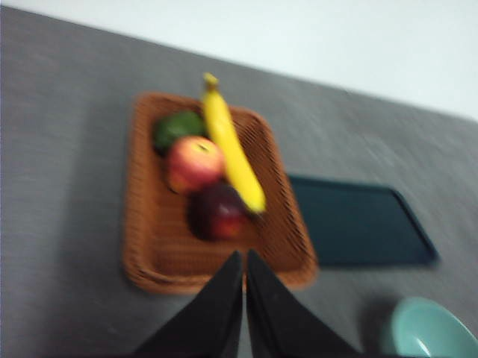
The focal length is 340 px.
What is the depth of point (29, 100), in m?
0.462
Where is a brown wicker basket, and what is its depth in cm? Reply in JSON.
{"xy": [146, 246], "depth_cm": 32.9}
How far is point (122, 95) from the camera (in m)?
0.540
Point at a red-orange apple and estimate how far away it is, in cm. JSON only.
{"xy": [193, 163], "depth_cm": 38.5}
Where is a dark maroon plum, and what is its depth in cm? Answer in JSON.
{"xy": [219, 212], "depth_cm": 35.7}
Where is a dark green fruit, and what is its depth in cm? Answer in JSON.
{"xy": [175, 129], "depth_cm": 43.4}
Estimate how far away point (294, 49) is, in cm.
77.7
